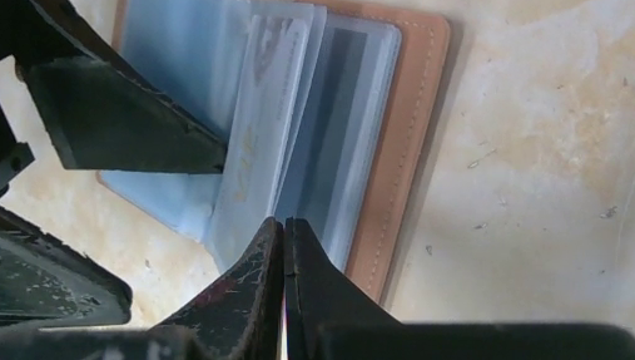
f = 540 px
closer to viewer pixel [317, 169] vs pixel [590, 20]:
Pixel [590, 20].
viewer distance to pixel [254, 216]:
18 cm.
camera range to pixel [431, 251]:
17 cm.
